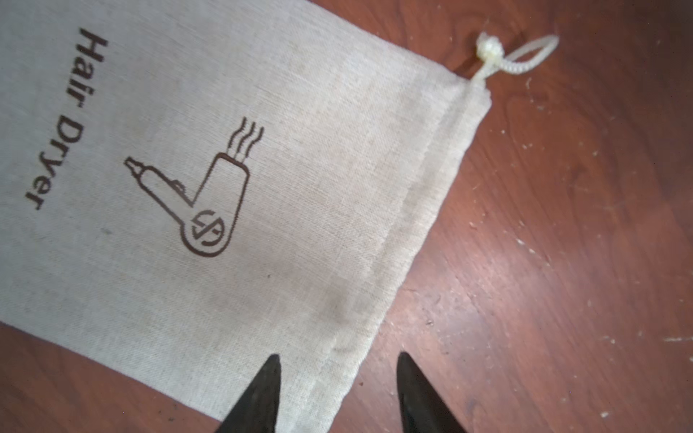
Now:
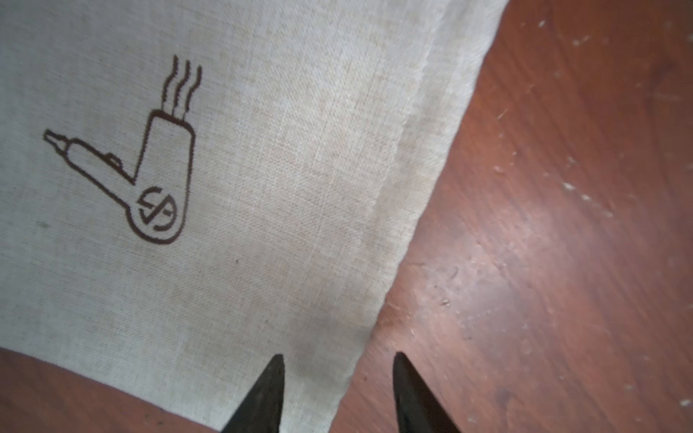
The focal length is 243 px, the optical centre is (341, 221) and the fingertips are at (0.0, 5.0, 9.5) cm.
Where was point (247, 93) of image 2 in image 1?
[295, 150]
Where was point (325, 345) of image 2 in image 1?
[335, 350]
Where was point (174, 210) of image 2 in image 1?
[222, 230]
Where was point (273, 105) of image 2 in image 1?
[313, 161]
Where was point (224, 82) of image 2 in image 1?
[279, 141]
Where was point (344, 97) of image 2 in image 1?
[367, 162]
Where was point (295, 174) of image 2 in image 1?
[323, 212]
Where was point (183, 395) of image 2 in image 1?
[206, 389]
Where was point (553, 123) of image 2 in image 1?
[509, 197]
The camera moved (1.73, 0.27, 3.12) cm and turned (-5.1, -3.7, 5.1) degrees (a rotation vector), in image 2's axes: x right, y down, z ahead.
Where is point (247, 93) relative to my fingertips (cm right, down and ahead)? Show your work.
In image 1: (295, 150)
Lens distortion: small
Without the rotation = (295, 150) rotated by (5.1, 3.7, -5.1) degrees = (303, 131)
Disparity in x = 303 - 247 = 56 px
Pixels from centre = 303 - 341 = -38 px
Depth = (focal length * move right - pixels from centre * move ahead) / disparity = (243 * 1.73 - (-38) * 3.12) / 56 = (420.39 - (-118.56)) / 56 = 538.95 / 56 = 9.6 cm
Right of the camera ~ -3.8 cm
Down from the camera ~ -4.8 cm
Offset = (right, down, depth) - fingertips = (-3.8, -4.8, 9.6) - (0.0, 5.0, 9.5) = (-3.8, -9.8, 0.1) cm
Would the fingertips close on that exact spot? no
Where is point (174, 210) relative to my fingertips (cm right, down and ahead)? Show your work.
In image 1: (222, 230)
Lens distortion: small
Without the rotation = (222, 230) rotated by (5.1, 3.7, -5.1) degrees = (241, 218)
Disparity in x = 241 - 174 = 67 px
Pixels from centre = 241 - 341 = -100 px
Depth = (focal length * move right - pixels from centre * move ahead) / disparity = (243 * 1.73 - (-100) * 3.12) / 67 = (420.39 - (-312)) / 67 = 732.39 / 67 = 10.9 cm
Right of the camera = (x - centre x) * depth / focal length = (174 - 341) * 10.9 / 243 = -7.5 cm
Down from the camera = (y - centre y) * depth / focal length = (210 - 221) * 10.9 / 243 = -0.5 cm
Offset = (right, down, depth) - fingertips = (-7.5, -0.5, 10.9) - (0.0, 5.0, 9.5) = (-7.5, -5.5, 1.4) cm
Would the fingertips close on that exact spot? no
